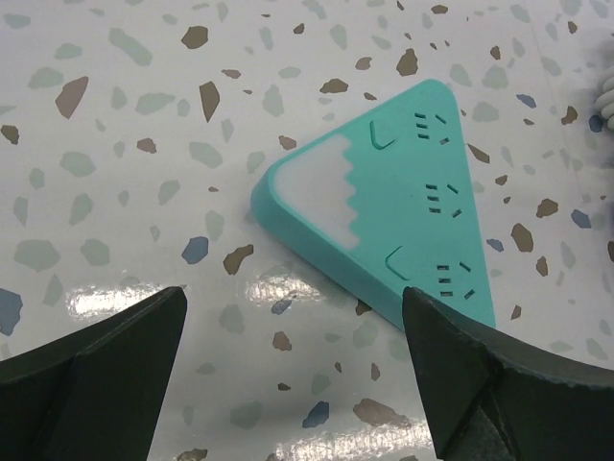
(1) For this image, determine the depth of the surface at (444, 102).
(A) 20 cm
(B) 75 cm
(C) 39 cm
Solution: A
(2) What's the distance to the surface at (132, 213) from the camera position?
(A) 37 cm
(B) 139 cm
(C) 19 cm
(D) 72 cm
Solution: C
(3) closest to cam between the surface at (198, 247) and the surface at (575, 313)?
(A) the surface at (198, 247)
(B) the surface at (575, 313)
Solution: A
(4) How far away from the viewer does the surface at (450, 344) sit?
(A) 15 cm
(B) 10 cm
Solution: B
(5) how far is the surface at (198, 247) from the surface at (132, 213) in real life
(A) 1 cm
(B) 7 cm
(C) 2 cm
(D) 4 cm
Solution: D
